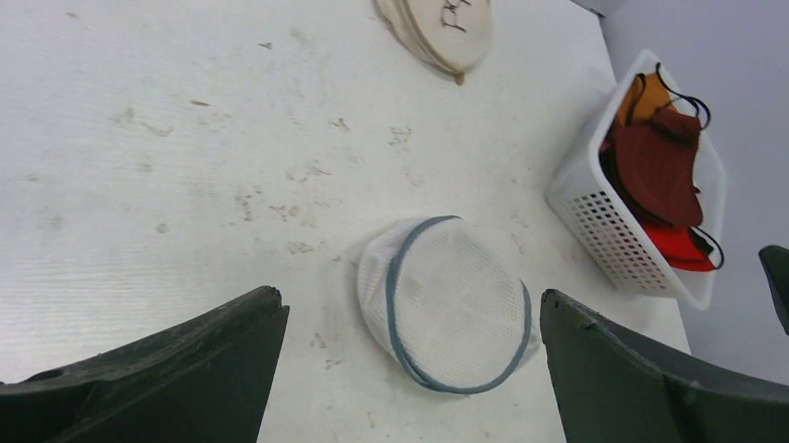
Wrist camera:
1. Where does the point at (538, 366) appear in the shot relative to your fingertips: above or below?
In the shot, the point at (538, 366) is below the fingertips.
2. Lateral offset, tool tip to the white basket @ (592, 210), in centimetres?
20.5 cm right, more or less.
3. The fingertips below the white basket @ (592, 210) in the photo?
Yes.
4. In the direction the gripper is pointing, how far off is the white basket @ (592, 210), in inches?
Close to 11.5 in.
